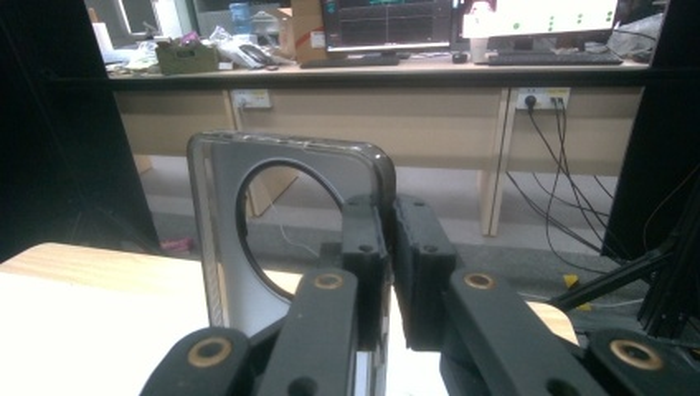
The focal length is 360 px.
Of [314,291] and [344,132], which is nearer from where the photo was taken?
[314,291]

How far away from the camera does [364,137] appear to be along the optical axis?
160.8 centimetres

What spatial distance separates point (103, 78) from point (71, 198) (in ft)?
1.628

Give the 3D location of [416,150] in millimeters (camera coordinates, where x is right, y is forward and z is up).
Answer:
(297, 1593, 211)

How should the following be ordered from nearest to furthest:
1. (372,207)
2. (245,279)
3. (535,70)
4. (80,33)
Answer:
(372,207)
(245,279)
(535,70)
(80,33)

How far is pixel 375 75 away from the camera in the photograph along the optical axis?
102.1 cm

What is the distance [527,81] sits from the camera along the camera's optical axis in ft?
3.088

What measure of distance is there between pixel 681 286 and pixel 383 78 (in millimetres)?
1022

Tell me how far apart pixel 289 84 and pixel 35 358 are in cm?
89.4

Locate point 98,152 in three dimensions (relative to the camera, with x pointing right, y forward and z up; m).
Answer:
(-0.913, 1.293, 0.167)

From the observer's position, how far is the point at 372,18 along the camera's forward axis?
65.02 inches

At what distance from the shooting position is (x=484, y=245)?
163.2cm

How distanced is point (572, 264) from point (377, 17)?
137.0 cm

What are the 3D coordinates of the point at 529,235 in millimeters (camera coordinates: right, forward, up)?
(838, 1672, -171)

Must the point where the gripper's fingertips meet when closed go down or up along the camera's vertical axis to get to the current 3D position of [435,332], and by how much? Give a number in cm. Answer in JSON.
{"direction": "down", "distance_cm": 2.3}

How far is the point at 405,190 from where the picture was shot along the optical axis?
2.174 m

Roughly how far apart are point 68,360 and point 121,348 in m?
0.048

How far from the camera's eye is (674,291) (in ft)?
3.328

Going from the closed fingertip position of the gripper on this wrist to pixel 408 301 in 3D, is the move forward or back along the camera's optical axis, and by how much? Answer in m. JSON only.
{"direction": "back", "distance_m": 0.031}

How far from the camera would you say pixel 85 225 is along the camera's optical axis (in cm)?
140.1

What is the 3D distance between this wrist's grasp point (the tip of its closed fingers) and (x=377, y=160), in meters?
0.020

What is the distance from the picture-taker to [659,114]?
39.09 inches

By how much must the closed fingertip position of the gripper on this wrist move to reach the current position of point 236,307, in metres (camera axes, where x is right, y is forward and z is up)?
(-0.067, 0.074, -0.050)

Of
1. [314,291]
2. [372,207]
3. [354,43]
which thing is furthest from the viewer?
[354,43]

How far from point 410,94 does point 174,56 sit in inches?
40.71
